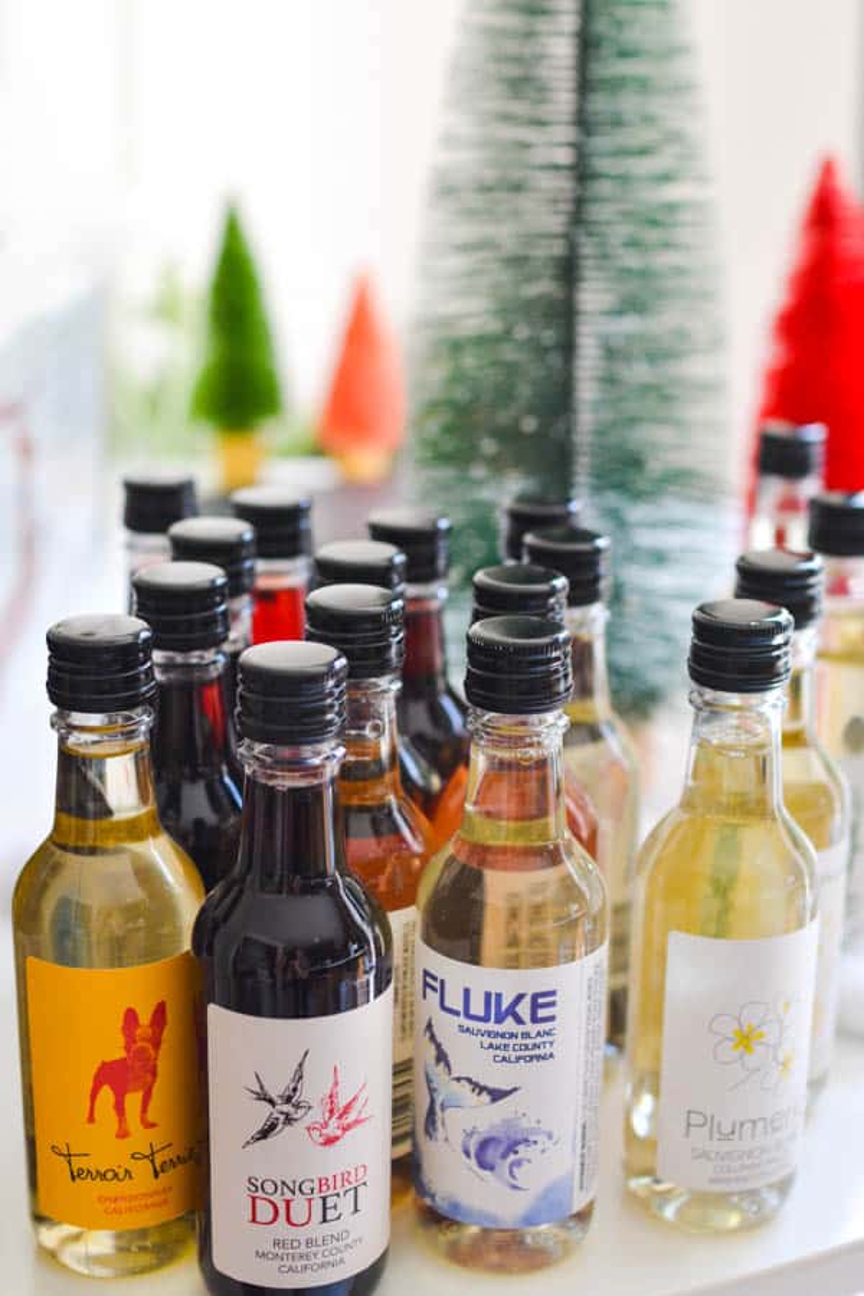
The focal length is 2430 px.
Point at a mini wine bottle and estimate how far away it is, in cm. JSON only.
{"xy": [105, 974], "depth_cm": 61.4}
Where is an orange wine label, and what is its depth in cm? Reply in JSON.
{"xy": [117, 1090], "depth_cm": 62.5}
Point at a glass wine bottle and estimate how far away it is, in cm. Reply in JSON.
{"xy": [513, 979], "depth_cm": 62.1}
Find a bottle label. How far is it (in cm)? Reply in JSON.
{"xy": [300, 1144], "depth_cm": 60.7}
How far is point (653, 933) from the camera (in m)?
0.669
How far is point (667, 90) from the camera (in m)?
0.890
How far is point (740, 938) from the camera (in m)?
0.648
